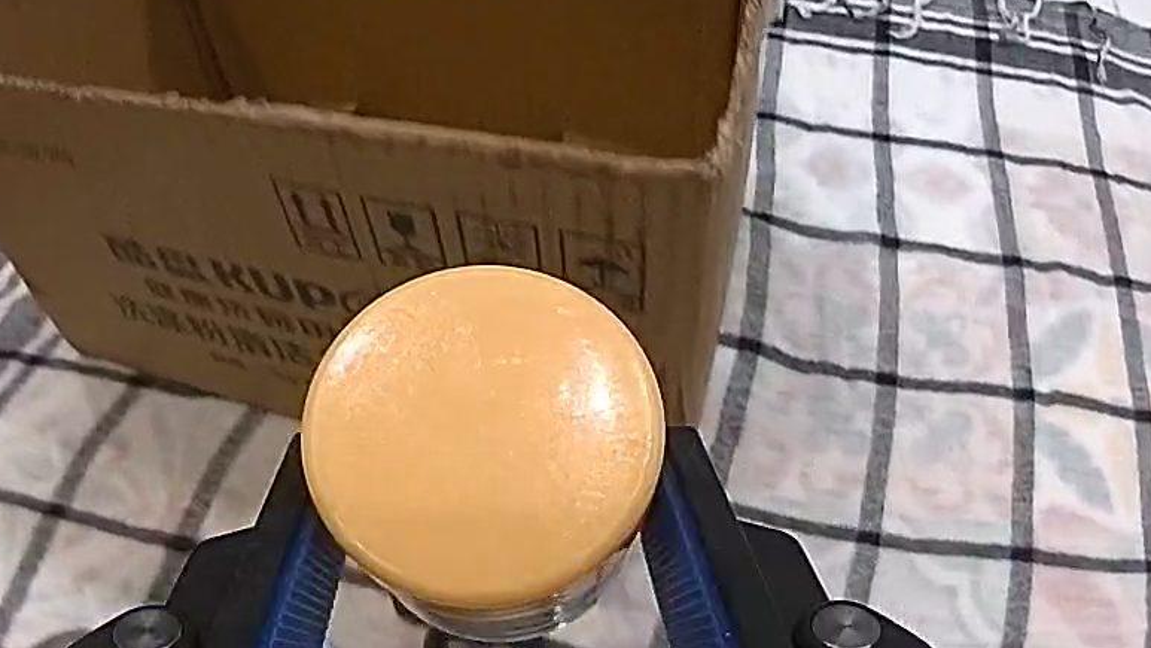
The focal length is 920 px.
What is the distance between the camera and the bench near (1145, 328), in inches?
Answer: 11.2
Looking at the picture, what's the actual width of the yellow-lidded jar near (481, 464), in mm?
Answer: 40
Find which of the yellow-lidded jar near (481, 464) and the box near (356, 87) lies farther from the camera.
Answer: box
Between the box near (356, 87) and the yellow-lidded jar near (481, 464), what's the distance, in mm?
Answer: 299
